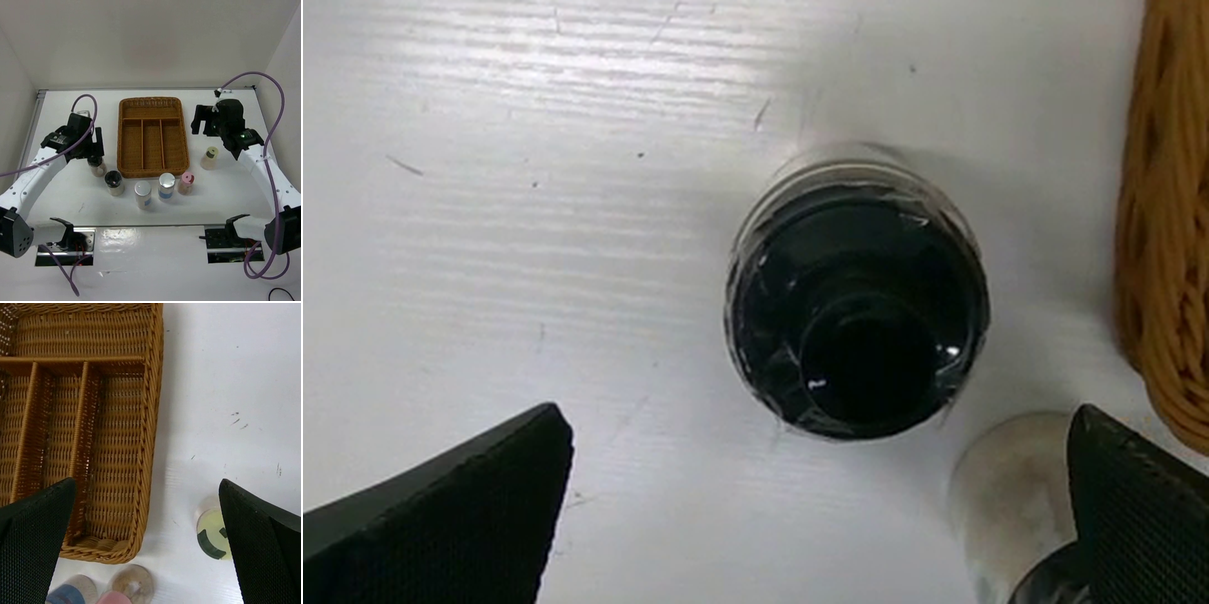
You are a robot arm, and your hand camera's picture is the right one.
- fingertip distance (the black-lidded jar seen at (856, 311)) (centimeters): 2.3
